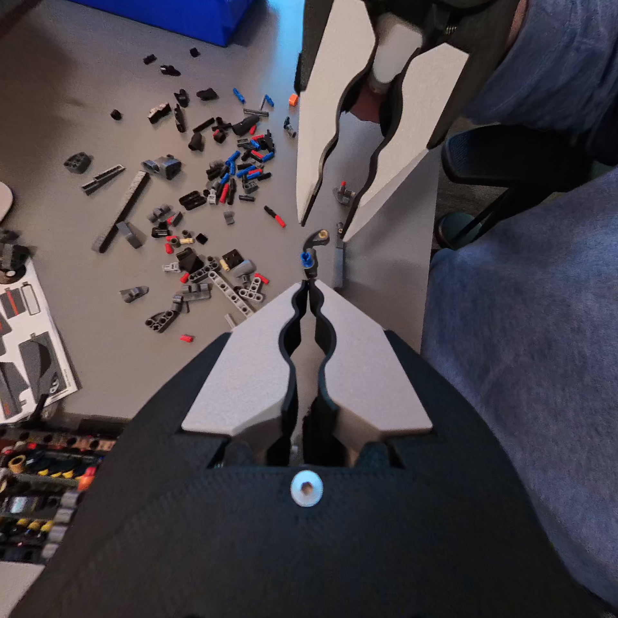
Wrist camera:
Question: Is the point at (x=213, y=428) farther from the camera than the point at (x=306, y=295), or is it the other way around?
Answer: point at (x=306, y=295)

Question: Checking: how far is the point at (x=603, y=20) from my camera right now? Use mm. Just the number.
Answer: 207

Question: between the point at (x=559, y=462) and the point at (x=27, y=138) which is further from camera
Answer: point at (x=27, y=138)

